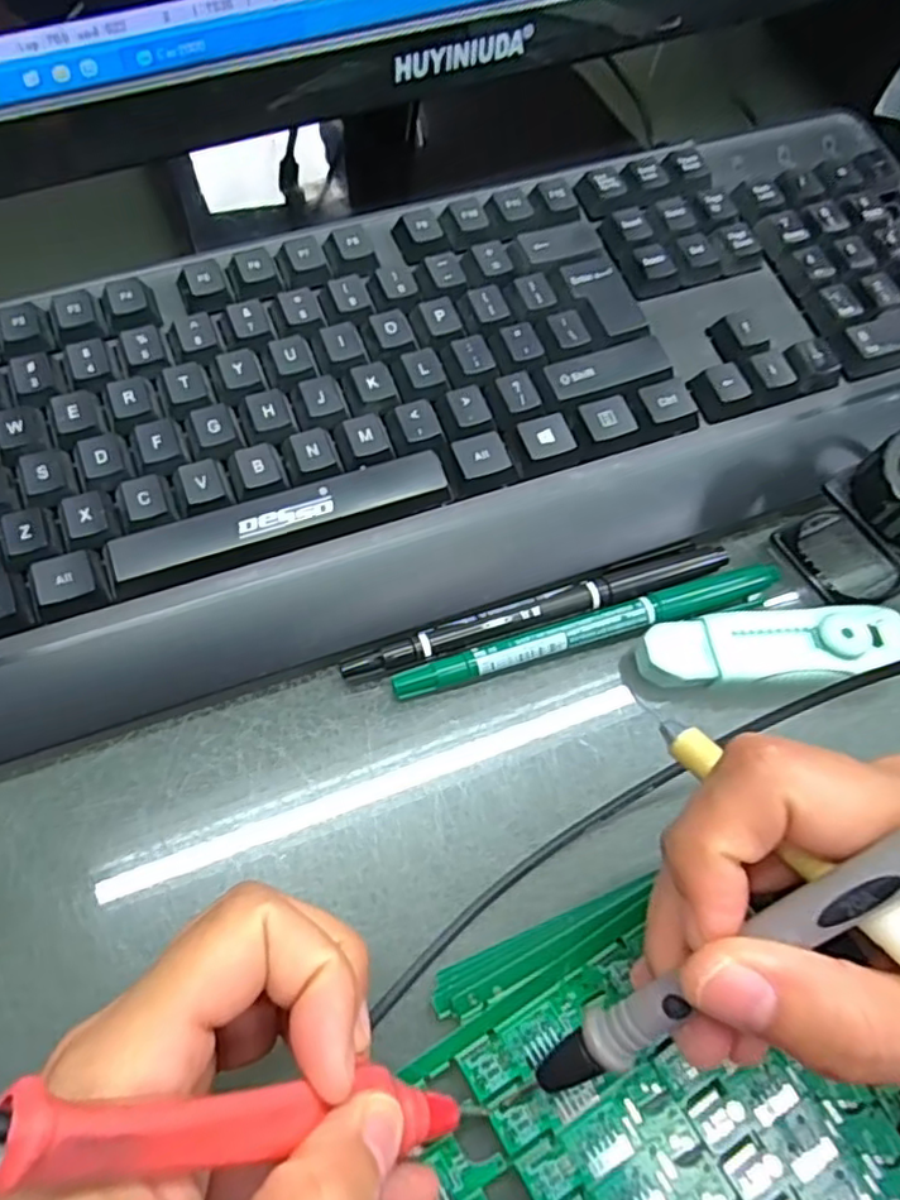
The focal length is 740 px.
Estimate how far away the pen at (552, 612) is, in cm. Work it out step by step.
Edge pixels: (340, 671), (726, 553)
Actual size across the view ≈ 13.9 cm
Apparent size = sqrt((726 - 340)^2 + (671 - 553)^2) = 404 px
Depth = focal length * actual size / apparent size = 740 * 13.9 / 404 = 25.5 cm
